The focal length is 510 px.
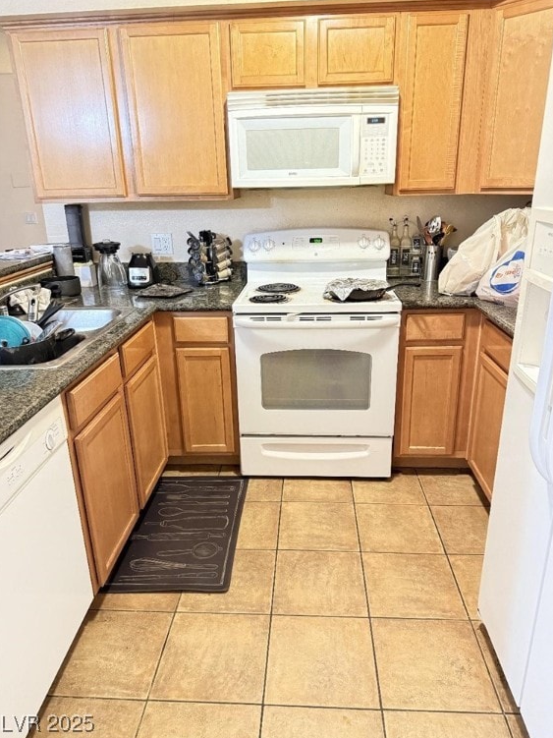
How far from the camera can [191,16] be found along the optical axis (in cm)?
226

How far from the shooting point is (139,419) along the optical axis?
2224mm

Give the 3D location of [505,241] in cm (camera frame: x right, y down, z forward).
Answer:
(104, -58, 231)

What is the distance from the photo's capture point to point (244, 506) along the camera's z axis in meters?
2.42

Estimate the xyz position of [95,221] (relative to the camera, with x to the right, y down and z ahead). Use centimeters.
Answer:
(-103, -84, 290)

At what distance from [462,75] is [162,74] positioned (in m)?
1.36

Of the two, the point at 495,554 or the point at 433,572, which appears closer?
the point at 495,554

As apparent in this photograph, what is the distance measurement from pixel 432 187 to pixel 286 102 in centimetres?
79

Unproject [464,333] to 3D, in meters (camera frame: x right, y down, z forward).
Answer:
(0.88, -0.17, 2.38)

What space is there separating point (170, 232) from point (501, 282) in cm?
176

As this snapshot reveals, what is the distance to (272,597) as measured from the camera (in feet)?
6.19

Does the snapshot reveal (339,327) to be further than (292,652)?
Yes

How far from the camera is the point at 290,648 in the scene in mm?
1678

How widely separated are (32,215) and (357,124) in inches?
141

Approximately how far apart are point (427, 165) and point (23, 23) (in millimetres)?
1954

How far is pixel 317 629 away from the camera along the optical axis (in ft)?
5.73

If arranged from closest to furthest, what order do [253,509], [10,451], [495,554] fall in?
[10,451], [495,554], [253,509]

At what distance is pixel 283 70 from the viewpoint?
2.31 metres

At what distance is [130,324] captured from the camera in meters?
2.07

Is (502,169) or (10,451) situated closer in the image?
(10,451)

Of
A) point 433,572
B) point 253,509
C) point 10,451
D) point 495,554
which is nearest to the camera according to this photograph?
point 10,451

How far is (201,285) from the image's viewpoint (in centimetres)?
275

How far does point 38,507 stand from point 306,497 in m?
1.40
